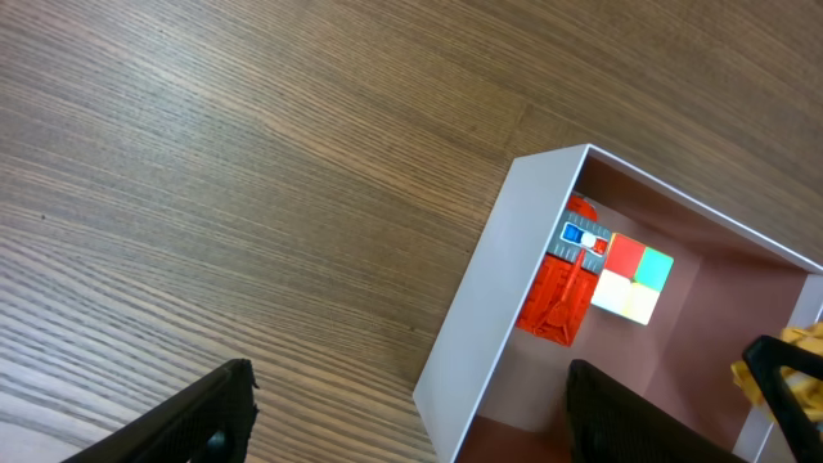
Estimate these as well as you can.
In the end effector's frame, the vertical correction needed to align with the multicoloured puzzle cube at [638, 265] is 6.7 cm down.
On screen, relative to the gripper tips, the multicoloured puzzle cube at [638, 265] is higher.
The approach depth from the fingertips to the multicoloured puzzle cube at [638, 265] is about 16.4 cm.
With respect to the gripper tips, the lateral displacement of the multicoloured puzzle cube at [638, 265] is 14.8 cm right.
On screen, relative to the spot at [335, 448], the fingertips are higher.
